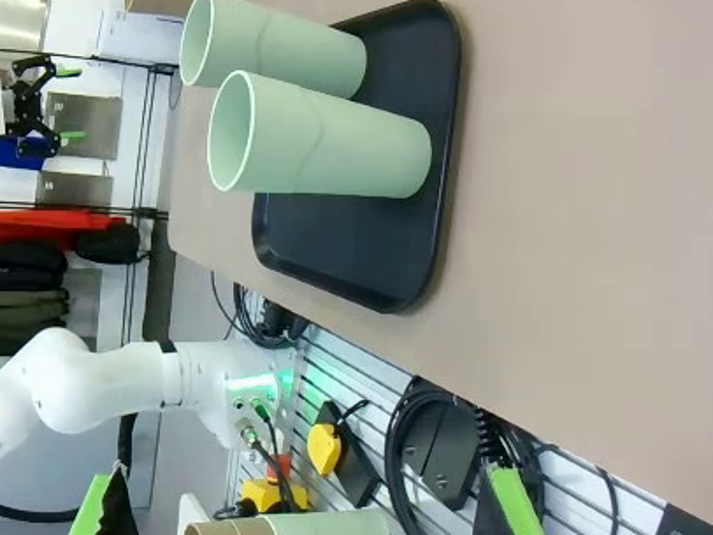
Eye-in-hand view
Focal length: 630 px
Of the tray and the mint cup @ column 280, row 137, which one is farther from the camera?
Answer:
The tray
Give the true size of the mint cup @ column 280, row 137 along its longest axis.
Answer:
172 millimetres
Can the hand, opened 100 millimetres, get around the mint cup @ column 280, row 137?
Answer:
Yes
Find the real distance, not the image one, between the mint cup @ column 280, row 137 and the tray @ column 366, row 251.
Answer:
181 millimetres
